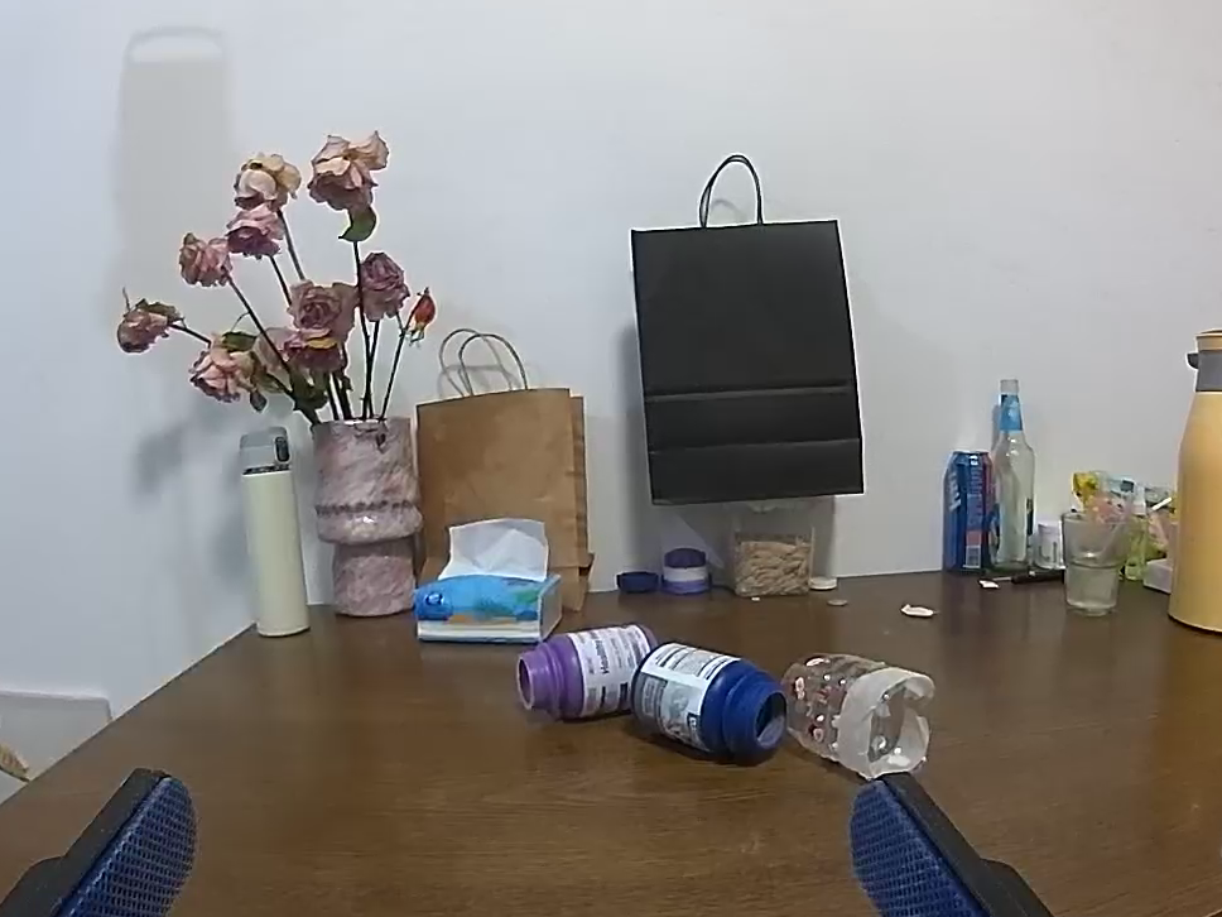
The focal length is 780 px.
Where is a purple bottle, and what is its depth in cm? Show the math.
Pixel: (587, 672)
Edge pixels: (582, 630), (592, 719)
Span in pixels = √((592 − 582)² + (719 − 630)²) = 90 px
Physical span ≈ 6.5 cm
Distance from the camera = focal length × physical span ÷ span in pixels = 780 × 6.5 ÷ 90 = 56.3 cm
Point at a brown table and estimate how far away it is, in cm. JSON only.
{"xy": [400, 859], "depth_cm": 38.5}
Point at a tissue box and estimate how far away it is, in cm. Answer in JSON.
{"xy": [489, 606], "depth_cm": 77.5}
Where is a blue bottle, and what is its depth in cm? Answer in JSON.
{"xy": [707, 701], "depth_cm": 46.4}
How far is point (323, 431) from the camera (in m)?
0.896
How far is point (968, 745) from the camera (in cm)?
44.3
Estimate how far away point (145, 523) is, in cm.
104.7
